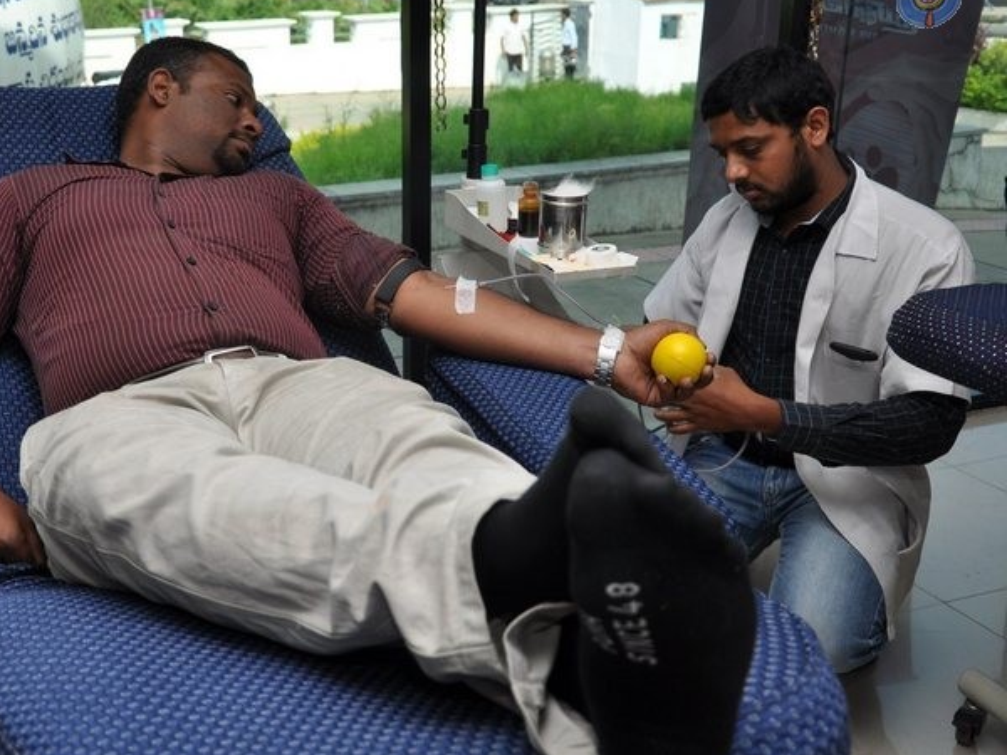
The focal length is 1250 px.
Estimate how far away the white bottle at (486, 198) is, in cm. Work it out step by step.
Edge pixels: (480, 175), (507, 229)
Actual size ≈ 10.6 cm
Size in the image = sqrt((507 - 480)^2 + (229 - 175)^2) = 60 px
Depth = focal length * actual size / size in the image = 1250 * 10.6 / 60 = 220.8 cm
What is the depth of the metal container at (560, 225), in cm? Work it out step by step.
Edge pixels: (563, 196), (563, 258)
Actual size ≈ 9.9 cm
Size in the image = 258 - 196 = 62 px
Depth = focal length * actual size / size in the image = 1250 * 9.9 / 62 = 199.6 cm
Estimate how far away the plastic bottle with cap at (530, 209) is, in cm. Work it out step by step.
Edge pixels: (530, 180), (528, 237)
Actual size ≈ 9.5 cm
Size in the image = sqrt((530 - 528)^2 + (237 - 180)^2) = 57 px
Depth = focal length * actual size / size in the image = 1250 * 9.5 / 57 = 208.3 cm
